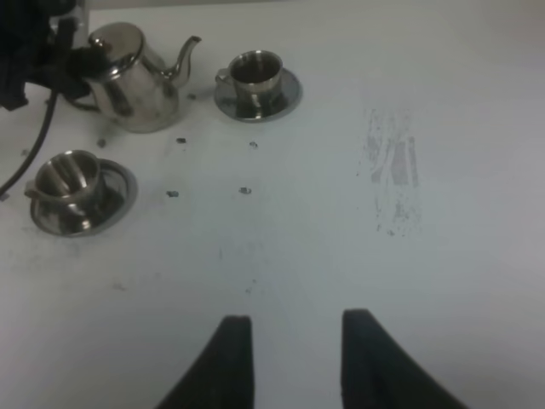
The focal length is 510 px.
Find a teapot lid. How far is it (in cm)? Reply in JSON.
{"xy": [116, 43], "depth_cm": 48.3}
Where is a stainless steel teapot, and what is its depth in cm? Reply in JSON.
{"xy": [133, 85], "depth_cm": 49.4}
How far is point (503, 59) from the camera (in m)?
0.58
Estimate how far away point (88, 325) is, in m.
0.41
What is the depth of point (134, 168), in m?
0.52
